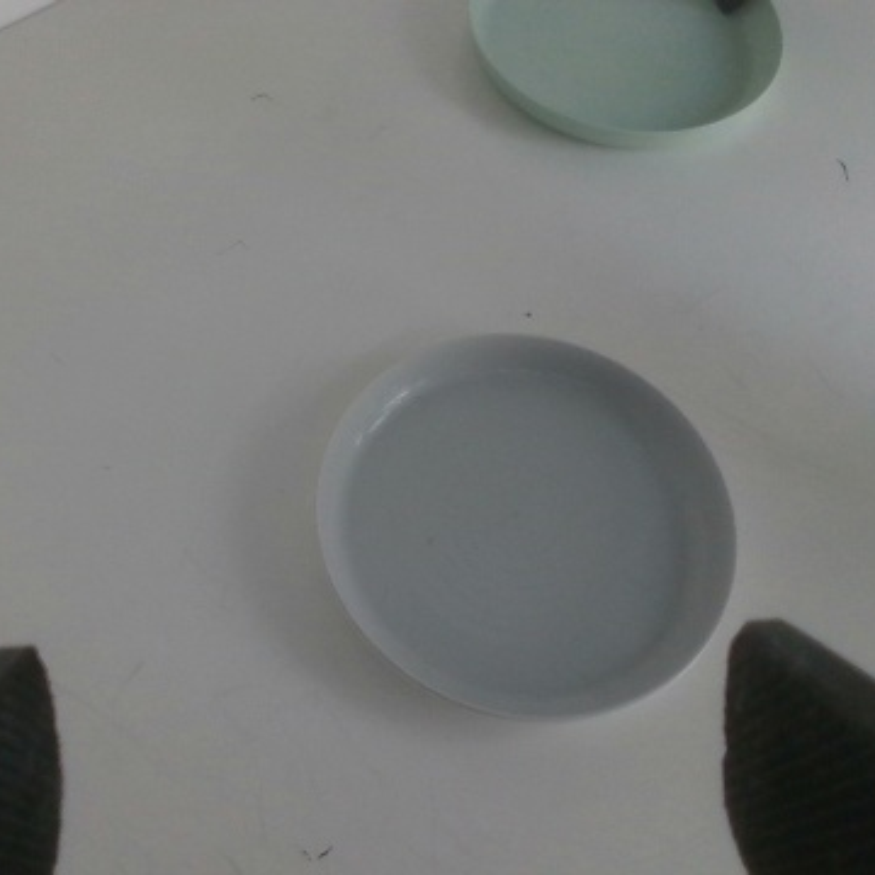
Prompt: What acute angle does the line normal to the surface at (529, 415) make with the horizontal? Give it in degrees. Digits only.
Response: 87

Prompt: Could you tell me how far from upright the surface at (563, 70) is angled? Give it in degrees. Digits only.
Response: 89

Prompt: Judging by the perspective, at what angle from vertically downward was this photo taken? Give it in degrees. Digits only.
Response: 33

